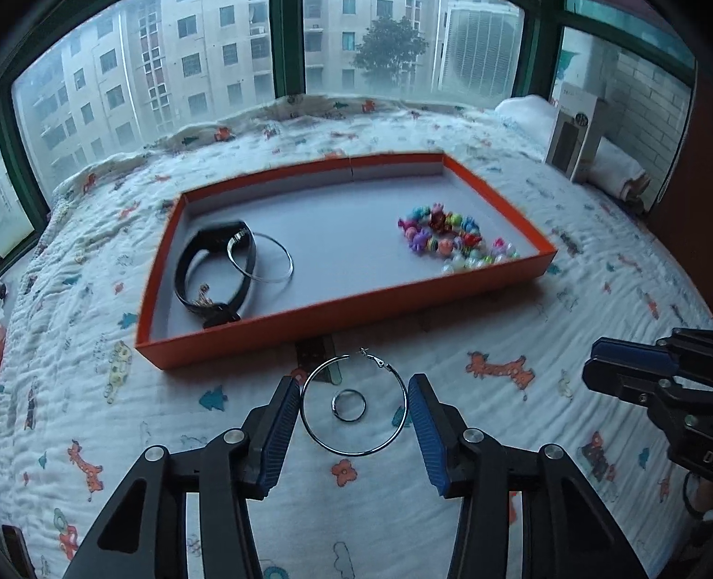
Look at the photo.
> What is the distance between the camera and pixel 229,213?
[1] 12.0 centimetres
[2] 25.7 centimetres
[3] 2.6 centimetres
[4] 5.6 centimetres
2
> Estimate how far from the lens pixel 385,454 is.
[1] 5.0 centimetres
[2] 3.2 centimetres
[3] 12.3 centimetres
[4] 7.8 centimetres
3
> How do pixel 407,433 and pixel 574,358 compare, which is closer to the camera?
[1] pixel 407,433
[2] pixel 574,358
1
